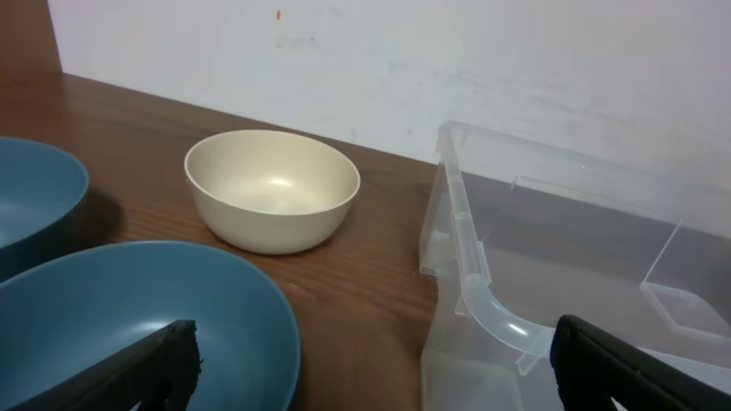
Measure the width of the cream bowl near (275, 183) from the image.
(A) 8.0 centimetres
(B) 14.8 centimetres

(B) 14.8 centimetres

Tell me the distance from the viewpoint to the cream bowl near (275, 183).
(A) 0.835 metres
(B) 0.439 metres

(B) 0.439 metres

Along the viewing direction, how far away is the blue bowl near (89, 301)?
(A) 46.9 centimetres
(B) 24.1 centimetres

(B) 24.1 centimetres

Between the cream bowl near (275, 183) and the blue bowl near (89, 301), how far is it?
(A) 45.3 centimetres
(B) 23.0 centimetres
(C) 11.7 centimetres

(B) 23.0 centimetres

